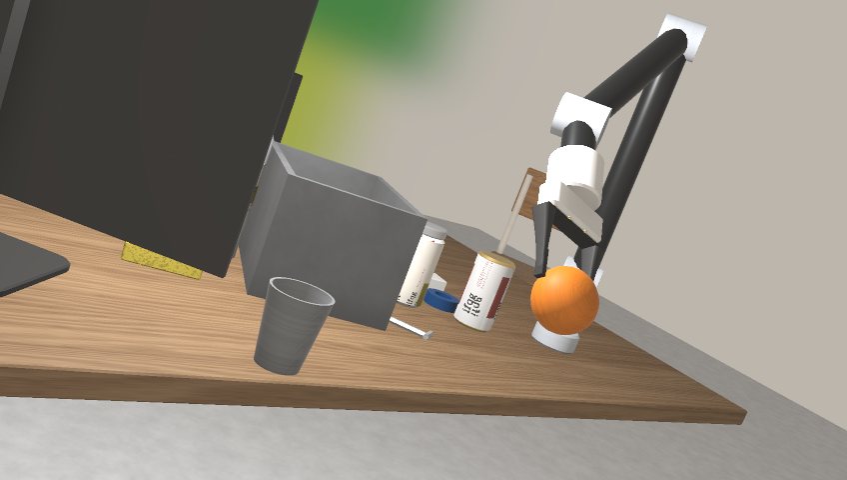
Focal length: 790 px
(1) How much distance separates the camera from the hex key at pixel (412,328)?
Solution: 115 centimetres
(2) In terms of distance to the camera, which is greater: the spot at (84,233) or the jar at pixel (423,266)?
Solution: The jar at pixel (423,266)
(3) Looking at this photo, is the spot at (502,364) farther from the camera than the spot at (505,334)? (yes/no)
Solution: No
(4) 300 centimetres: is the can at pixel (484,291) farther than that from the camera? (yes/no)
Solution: No
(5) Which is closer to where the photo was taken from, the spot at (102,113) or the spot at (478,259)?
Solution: The spot at (102,113)
